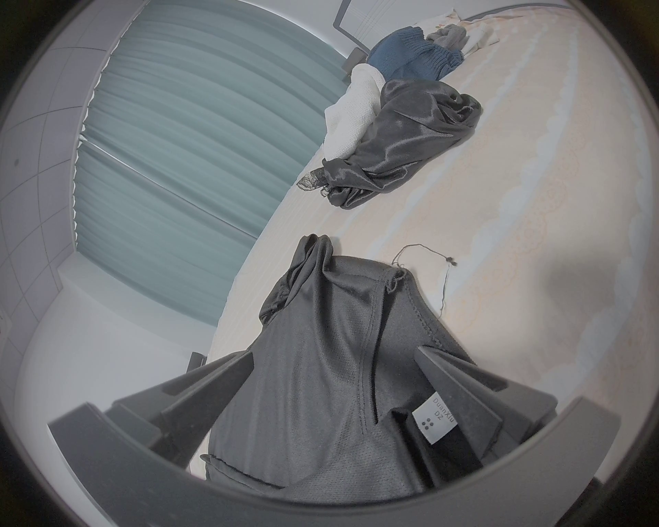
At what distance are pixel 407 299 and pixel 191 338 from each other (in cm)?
270.5

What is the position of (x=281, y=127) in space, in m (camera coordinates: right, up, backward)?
(-0.376, 1.065, -1.155)

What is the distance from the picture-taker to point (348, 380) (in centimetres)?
10.6

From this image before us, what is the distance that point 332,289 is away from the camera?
0.167 metres

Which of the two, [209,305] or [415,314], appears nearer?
[415,314]

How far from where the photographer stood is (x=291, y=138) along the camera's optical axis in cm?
122.1

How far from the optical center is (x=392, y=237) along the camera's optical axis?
0.149m

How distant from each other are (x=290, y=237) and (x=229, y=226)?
1380 millimetres

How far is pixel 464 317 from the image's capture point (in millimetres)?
77

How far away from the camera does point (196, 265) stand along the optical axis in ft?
5.376

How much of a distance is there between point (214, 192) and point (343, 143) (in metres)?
1.556

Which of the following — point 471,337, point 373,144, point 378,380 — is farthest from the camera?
point 373,144

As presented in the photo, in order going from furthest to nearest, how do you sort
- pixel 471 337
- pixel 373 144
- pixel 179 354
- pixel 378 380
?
pixel 179 354, pixel 373 144, pixel 378 380, pixel 471 337

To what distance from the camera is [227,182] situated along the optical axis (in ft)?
4.224

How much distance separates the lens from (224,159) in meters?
1.177

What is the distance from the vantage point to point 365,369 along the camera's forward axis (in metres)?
0.102

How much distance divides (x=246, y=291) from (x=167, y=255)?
1635mm

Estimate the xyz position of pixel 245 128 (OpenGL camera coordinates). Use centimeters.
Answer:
(-65.0, 104.5, -108.8)

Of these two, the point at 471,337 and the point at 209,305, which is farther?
the point at 209,305

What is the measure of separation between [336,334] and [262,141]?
155.3 cm

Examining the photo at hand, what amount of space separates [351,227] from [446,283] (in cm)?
13.8

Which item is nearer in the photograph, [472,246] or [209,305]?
[472,246]

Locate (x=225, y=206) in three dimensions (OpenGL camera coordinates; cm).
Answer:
(-91.9, 51.0, -139.4)
